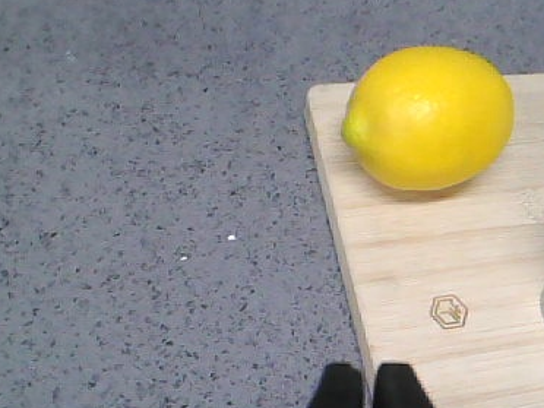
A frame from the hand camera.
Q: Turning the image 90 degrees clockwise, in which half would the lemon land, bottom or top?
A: bottom
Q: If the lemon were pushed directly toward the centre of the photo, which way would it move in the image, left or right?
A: left
